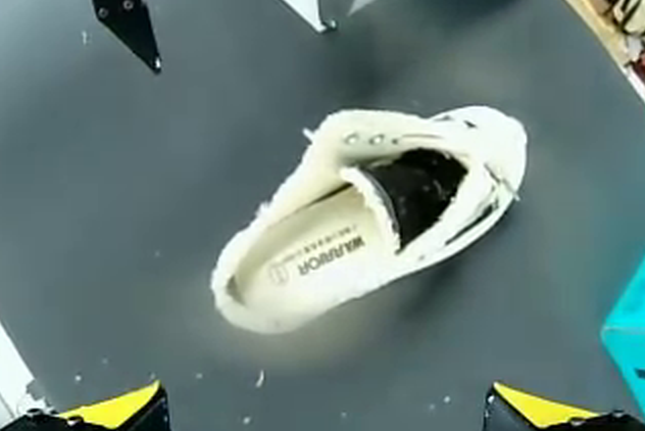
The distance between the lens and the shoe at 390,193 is 25.1 centimeters.
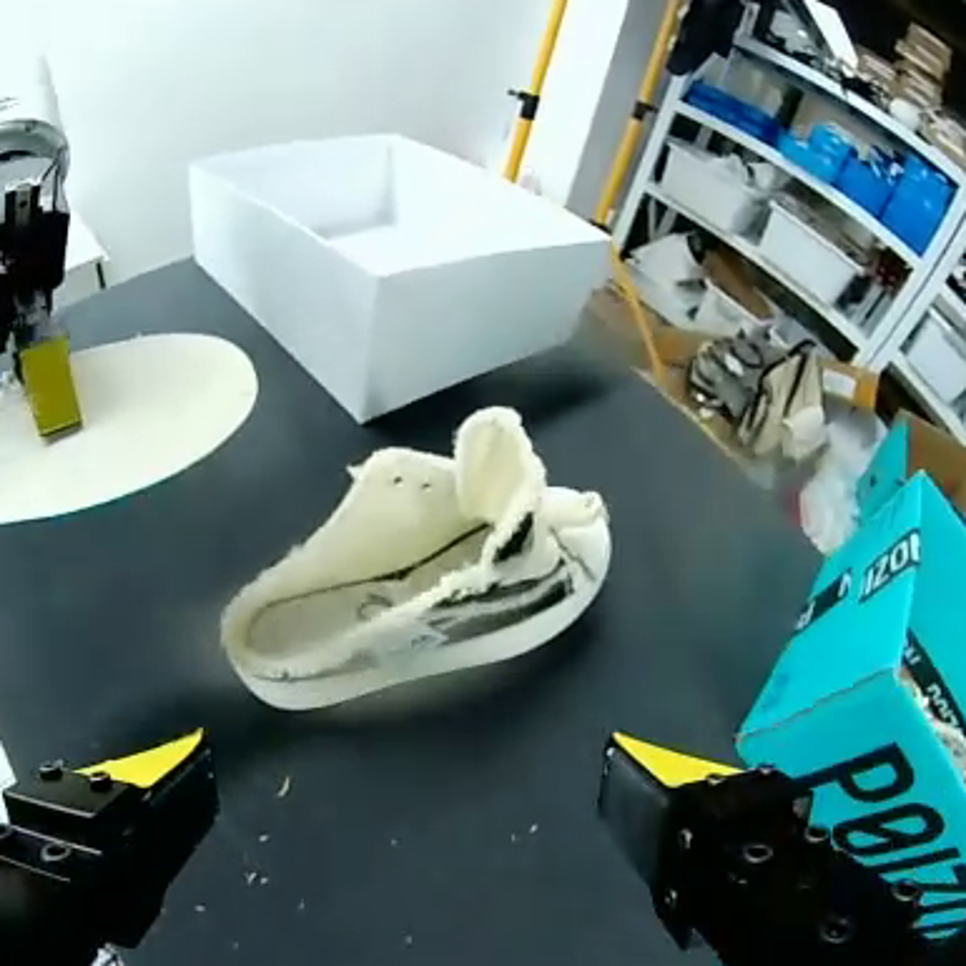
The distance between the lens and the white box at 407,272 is 32.4 centimeters.
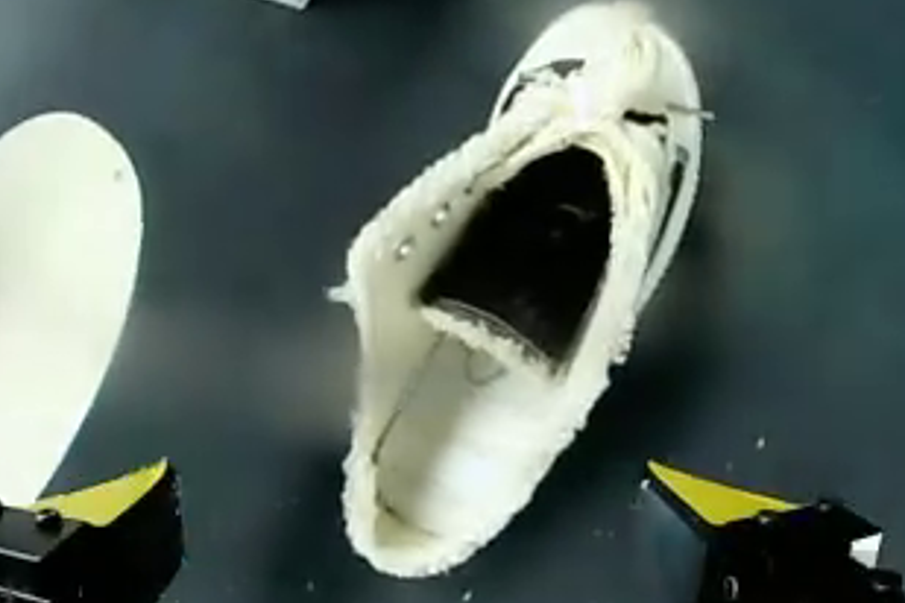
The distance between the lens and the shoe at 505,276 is 23.1 centimeters.
